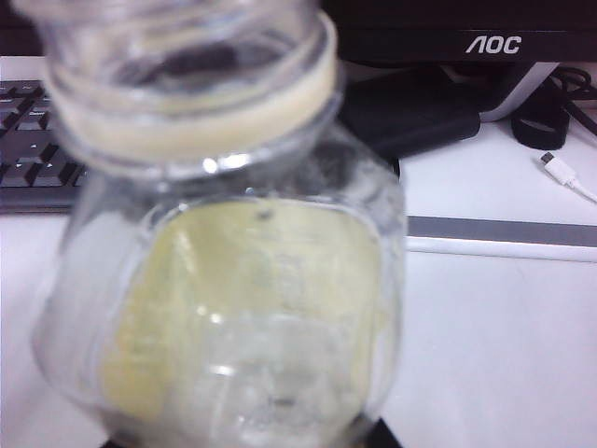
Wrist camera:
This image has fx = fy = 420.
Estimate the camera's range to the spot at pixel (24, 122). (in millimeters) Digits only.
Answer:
280
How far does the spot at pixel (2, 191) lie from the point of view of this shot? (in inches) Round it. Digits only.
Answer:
9
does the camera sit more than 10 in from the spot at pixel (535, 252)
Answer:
no
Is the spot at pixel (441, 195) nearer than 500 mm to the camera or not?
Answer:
yes
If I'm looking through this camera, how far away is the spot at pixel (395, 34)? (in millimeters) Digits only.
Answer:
196
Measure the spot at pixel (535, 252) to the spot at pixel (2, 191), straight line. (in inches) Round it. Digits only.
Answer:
11
